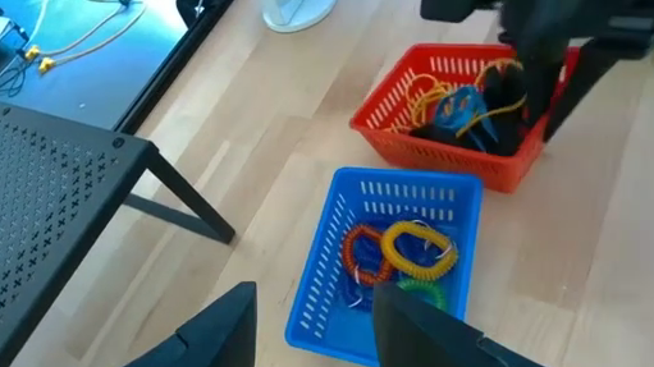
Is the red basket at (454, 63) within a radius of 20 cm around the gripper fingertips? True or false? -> False.
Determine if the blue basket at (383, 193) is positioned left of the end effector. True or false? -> False.
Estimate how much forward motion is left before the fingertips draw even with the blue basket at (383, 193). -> Approx. 24.4 cm.
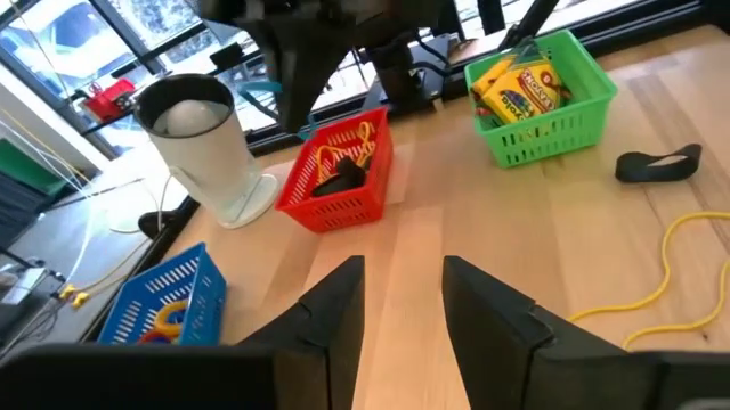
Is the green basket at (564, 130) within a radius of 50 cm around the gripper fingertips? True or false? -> True.
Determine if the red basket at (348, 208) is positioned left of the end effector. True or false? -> True.
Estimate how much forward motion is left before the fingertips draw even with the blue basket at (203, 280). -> Approx. 23.4 cm.
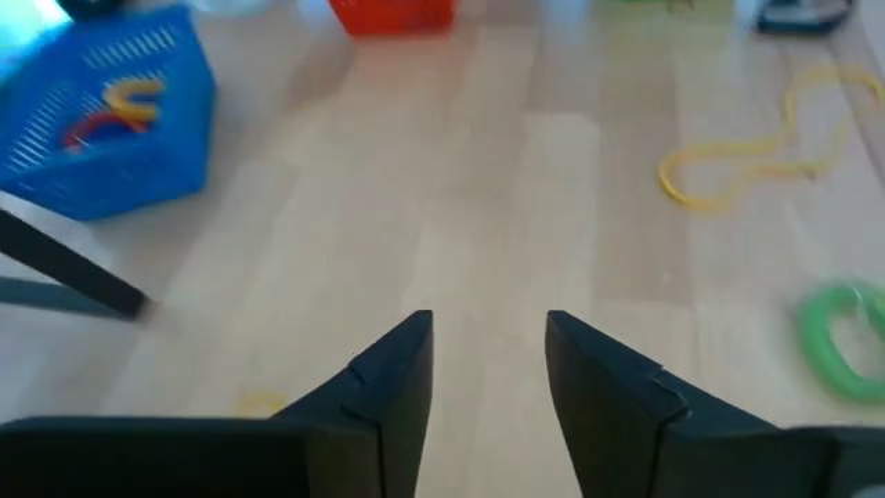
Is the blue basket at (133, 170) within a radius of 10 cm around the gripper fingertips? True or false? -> False.
